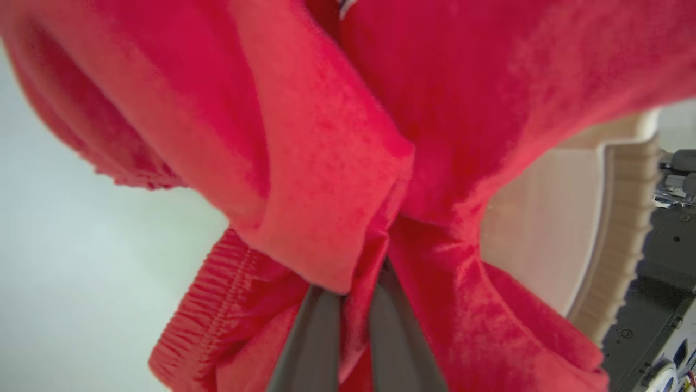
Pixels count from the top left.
What's the distance from my viewpoint to the point at 92,245?
A. 0.21 m
B. 0.12 m

B. 0.12 m

What's the distance from my viewpoint to the point at 125,342?
A. 0.14 m
B. 0.07 m
C. 0.52 m
D. 0.27 m

A. 0.14 m

Depth reading at the point at 131,274?
A. 0.13 m
B. 0.02 m
C. 0.07 m
D. 0.04 m

A. 0.13 m

The point at 101,208 is how far from the camera?
A. 0.08 m
B. 0.12 m

B. 0.12 m

From this vantage point, how far off is the point at 85,243?
A. 0.06 m
B. 0.12 m

B. 0.12 m

Depth to the point at 109,248, please.
A. 0.12 m
B. 0.20 m

A. 0.12 m

Estimate depth: the point at 94,242.
A. 0.25 m
B. 0.18 m
C. 0.12 m
D. 0.36 m

C. 0.12 m

